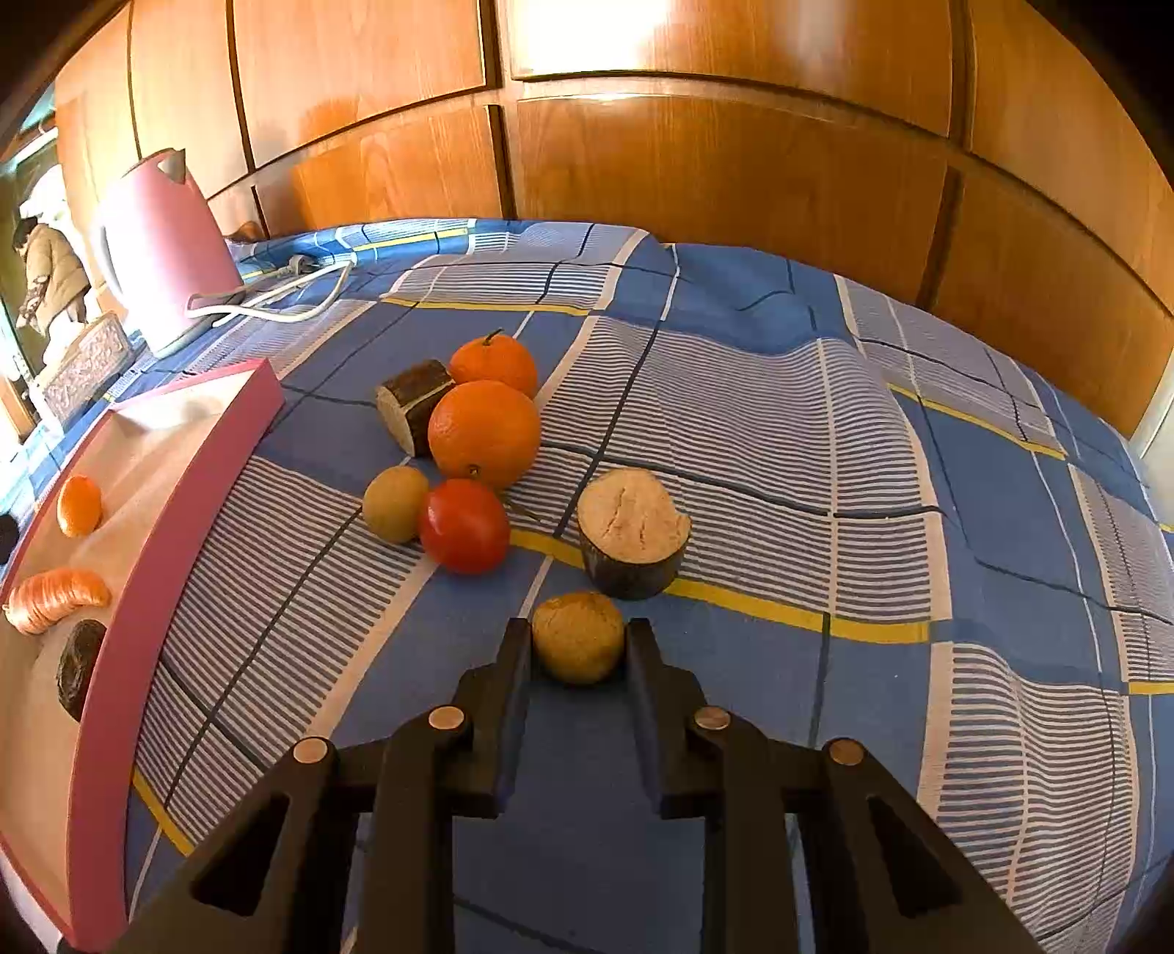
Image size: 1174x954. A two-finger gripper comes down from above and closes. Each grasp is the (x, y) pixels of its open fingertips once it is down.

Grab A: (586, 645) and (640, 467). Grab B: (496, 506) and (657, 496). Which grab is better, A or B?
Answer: A

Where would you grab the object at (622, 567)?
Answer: [[546, 537], [715, 555]]

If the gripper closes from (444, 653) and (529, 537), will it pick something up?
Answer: No

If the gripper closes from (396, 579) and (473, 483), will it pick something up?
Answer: Yes

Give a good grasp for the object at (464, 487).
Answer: [[366, 480], [540, 589]]

